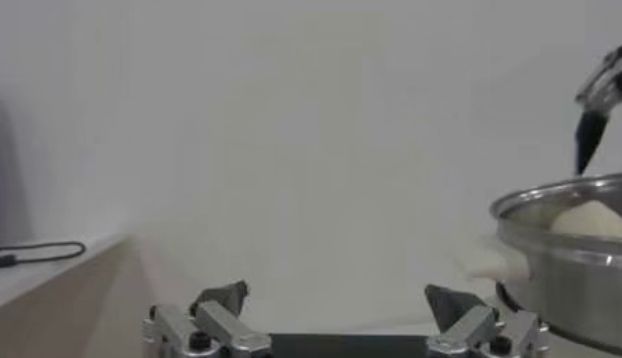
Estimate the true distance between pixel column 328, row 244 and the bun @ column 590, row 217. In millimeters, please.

Around 371 mm.

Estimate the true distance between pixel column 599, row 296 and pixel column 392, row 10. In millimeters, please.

Around 499 mm.

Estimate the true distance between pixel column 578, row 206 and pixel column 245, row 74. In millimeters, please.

Around 468 mm.

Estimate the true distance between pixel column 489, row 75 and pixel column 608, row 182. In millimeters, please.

Around 258 mm.

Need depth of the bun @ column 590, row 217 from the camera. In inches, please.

Around 16.0 in.

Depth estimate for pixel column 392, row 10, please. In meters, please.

Around 0.657 m.

